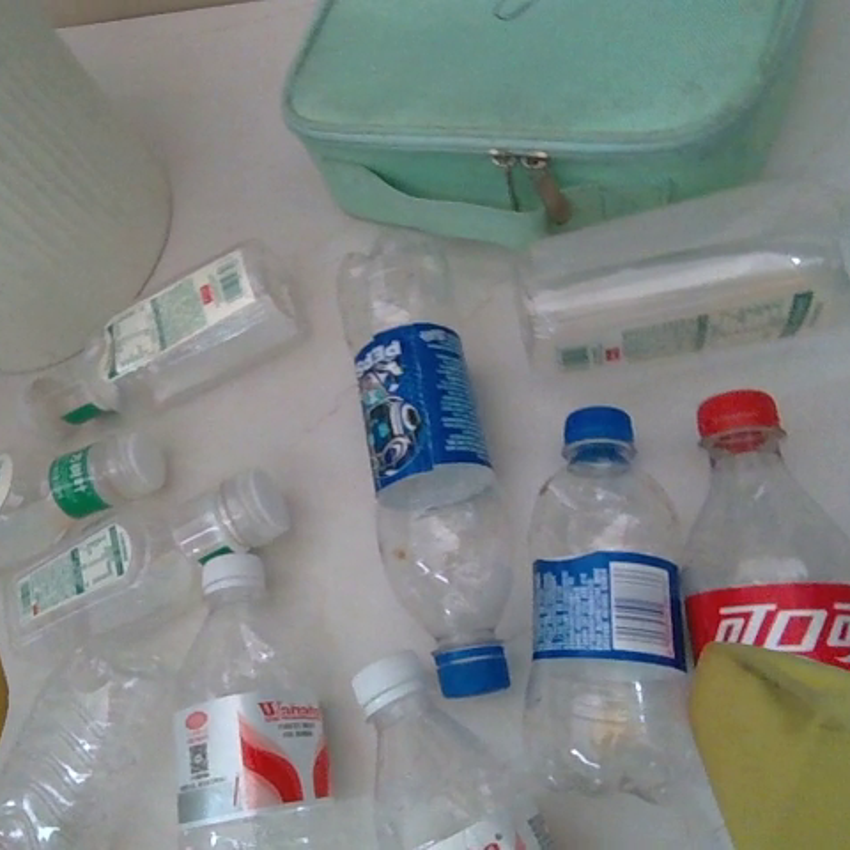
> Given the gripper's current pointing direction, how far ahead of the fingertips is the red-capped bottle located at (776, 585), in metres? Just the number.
0.123
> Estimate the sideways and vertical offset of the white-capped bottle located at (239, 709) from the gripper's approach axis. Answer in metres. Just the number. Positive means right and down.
-0.046, 0.174
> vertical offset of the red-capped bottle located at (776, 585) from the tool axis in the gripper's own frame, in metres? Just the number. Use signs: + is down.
0.086
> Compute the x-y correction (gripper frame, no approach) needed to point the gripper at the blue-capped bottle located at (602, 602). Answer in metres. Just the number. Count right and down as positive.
0.098, 0.107
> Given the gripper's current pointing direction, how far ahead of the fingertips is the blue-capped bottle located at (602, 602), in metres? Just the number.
0.137
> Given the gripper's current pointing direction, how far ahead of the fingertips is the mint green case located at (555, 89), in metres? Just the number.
0.296
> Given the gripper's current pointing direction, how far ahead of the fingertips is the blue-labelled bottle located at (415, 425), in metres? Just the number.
0.219
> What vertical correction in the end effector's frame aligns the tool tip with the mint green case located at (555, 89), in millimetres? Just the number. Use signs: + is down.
-67
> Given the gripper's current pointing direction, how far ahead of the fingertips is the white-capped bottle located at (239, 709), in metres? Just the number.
0.145
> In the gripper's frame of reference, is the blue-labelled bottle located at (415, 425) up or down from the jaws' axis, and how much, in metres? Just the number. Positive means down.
0.073
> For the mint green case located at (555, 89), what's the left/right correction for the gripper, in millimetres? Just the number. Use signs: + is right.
98
